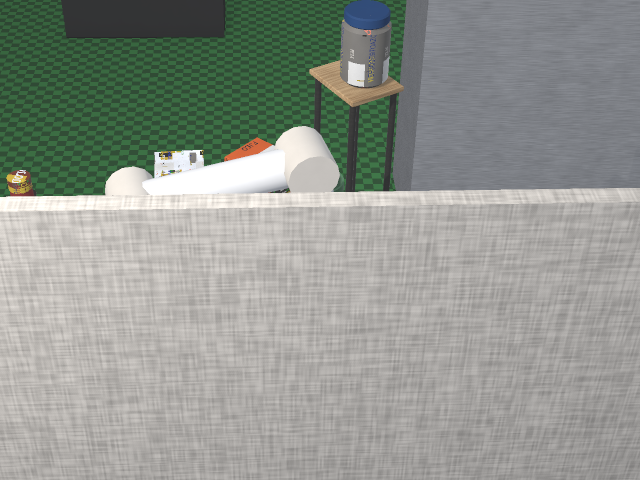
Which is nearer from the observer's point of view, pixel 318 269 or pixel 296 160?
pixel 318 269

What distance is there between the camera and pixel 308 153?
1192 mm

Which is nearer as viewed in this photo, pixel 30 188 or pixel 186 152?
pixel 30 188

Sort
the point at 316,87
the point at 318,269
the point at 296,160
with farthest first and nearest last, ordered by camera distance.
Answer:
1. the point at 316,87
2. the point at 296,160
3. the point at 318,269

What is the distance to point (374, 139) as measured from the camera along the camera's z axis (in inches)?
123.06

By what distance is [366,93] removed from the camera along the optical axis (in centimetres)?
134.8

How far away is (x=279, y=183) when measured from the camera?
1.221 metres

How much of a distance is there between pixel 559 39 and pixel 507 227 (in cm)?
164.2

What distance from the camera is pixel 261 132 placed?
123.73 inches

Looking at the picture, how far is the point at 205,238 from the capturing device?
84.2 cm

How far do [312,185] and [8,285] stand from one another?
444 millimetres

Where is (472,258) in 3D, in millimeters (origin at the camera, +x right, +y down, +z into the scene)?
(130, 16, 871)

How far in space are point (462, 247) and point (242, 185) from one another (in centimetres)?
42.4

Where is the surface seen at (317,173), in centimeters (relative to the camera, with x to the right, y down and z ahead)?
(-0.3, -7.8, 120.2)

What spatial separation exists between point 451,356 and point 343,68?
53.5 centimetres

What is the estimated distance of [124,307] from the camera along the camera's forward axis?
883 mm

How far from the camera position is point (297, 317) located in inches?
35.51

